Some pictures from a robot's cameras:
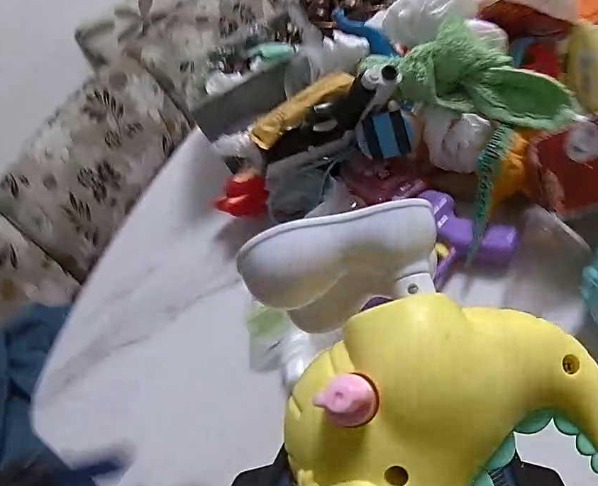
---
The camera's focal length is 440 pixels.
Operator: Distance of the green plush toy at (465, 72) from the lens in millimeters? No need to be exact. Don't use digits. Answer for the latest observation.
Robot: two hundred fifty-six millimetres
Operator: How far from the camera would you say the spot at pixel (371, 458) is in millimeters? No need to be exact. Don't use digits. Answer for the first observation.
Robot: eighty millimetres
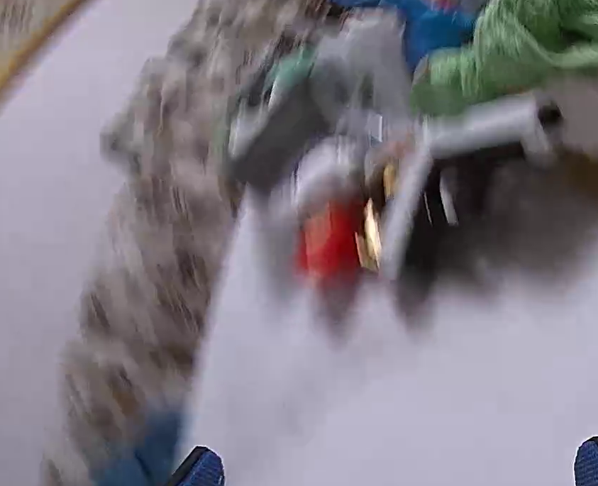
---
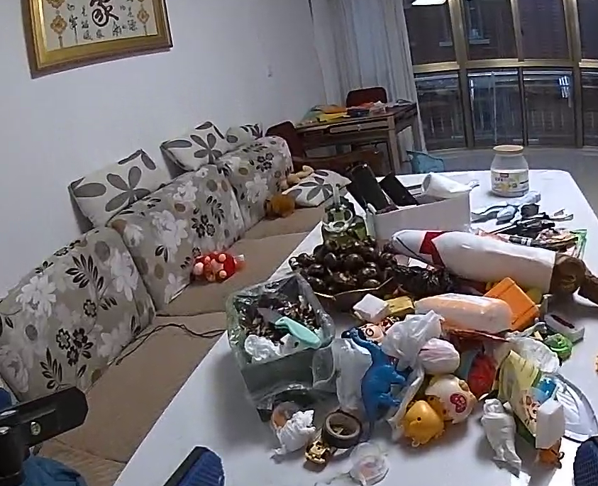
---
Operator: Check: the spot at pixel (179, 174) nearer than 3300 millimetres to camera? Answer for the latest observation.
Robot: yep
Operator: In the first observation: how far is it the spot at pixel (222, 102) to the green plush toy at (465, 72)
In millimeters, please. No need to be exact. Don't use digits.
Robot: two hundred thirty-three millimetres
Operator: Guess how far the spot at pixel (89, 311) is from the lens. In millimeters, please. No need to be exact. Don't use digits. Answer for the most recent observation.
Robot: one thousand five hundred sixty millimetres
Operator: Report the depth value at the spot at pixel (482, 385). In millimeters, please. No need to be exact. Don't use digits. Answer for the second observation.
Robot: one hundred seventy-three millimetres
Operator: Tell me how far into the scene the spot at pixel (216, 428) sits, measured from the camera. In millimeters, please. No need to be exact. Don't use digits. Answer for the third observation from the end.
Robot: two hundred seventy millimetres
